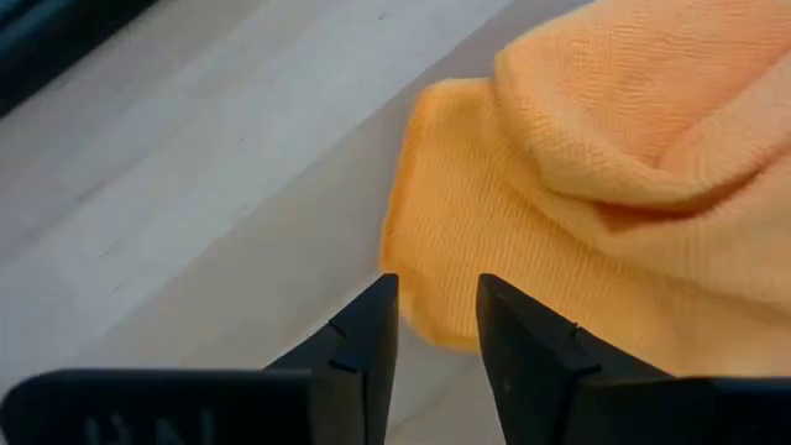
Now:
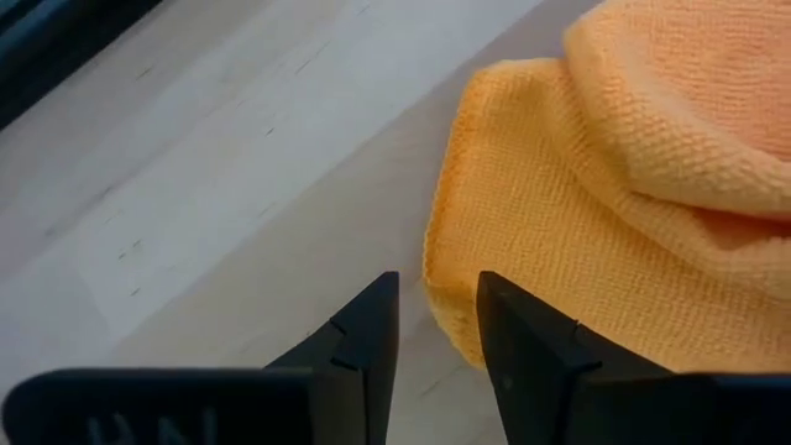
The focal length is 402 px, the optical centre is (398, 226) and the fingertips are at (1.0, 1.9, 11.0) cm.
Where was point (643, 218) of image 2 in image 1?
[555, 210]
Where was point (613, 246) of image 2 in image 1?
[535, 234]
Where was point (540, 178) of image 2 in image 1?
[478, 179]
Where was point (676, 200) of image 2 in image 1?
[579, 196]
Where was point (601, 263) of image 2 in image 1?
[527, 249]
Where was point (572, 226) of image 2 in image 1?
[504, 219]
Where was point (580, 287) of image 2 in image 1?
[513, 266]
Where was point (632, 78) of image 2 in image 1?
[542, 98]
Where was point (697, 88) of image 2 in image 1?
[595, 105]
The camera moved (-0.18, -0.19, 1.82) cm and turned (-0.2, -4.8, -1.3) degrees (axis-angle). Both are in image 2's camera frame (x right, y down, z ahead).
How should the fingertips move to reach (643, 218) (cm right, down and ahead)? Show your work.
Match in image 1: (555, 210)
Lens distortion: small
With the camera's turn undone = (555, 210) rotated by (0.2, 4.8, 1.3) degrees = (596, 212)
Shift in x = 596 - 643 = -47 px
Pixels from centre = 596 - 398 = 198 px
Depth = (focal length * move right - pixels from centre * move ahead) / shift = (402 * (-0.18) - 198 * 1.82) / (-47) = (-72.36 - 360.36) / (-47) = -432.72 / (-47) = 9.2 cm
Right of the camera = (x - centre x) * depth / focal length = (643 - 398) * 9.2 / 402 = 5.6 cm
Down from the camera = (y - centre y) * depth / focal length = (218 - 226) * 9.2 / 402 = -0.2 cm
Offset = (right, down, depth) - fingertips = (5.6, -0.2, 9.2) - (1.0, 1.9, 11.0) = (4.6, -2.1, -1.8) cm
Between the fingers? no
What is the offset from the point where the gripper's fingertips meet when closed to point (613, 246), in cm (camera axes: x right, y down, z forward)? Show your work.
Match in image 1: (535, 234)
Lens distortion: small
With the camera's turn undone = (535, 234) rotated by (0.2, 4.8, 1.3) degrees = (574, 236)
Shift in x = 574 - 613 = -39 px
Pixels from centre = 574 - 398 = 176 px
Depth = (focal length * move right - pixels from centre * move ahead) / shift = (402 * (-0.18) - 176 * 1.82) / (-39) = (-72.36 - 320.32) / (-39) = -392.68 / (-39) = 10.1 cm
Right of the camera = (x - centre x) * depth / focal length = (613 - 398) * 10.1 / 402 = 5.4 cm
Down from the camera = (y - centre y) * depth / focal length = (246 - 226) * 10.1 / 402 = 0.5 cm
Offset = (right, down, depth) - fingertips = (5.4, 0.5, 10.1) - (1.0, 1.9, 11.0) = (4.4, -1.4, -0.9) cm
Between the fingers? maybe
